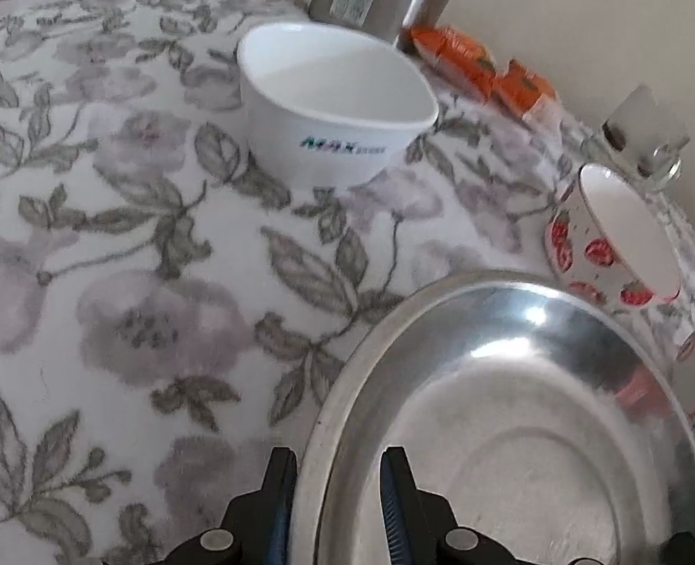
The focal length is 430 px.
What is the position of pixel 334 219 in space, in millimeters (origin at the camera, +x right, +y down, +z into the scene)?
(-7, -36, 238)

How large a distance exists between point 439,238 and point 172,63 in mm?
235

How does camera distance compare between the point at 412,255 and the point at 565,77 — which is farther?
the point at 565,77

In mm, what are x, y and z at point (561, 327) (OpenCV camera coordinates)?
(101, 18, 182)

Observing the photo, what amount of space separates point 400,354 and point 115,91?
0.846 feet

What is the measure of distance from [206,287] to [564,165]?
350 mm

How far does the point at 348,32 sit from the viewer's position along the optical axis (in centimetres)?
24.8

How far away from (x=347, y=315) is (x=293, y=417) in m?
0.058

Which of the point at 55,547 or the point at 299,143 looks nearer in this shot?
the point at 55,547

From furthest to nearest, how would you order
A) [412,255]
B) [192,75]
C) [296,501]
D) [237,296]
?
1. [192,75]
2. [412,255]
3. [237,296]
4. [296,501]

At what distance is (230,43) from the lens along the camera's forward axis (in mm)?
310

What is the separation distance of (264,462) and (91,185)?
0.173 m

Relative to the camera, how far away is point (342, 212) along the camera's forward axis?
0.242 meters

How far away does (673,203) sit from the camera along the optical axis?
0.495 metres

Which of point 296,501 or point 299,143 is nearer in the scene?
point 296,501

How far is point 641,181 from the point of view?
383mm

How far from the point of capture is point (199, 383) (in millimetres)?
167

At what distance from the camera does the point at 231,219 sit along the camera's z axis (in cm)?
21.6

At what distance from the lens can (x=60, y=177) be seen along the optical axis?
0.197 meters

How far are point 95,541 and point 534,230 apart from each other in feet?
1.079

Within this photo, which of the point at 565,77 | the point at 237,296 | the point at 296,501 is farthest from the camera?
the point at 565,77

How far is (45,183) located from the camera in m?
0.192

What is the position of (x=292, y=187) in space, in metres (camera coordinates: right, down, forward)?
(-0.031, -0.056, 0.241)
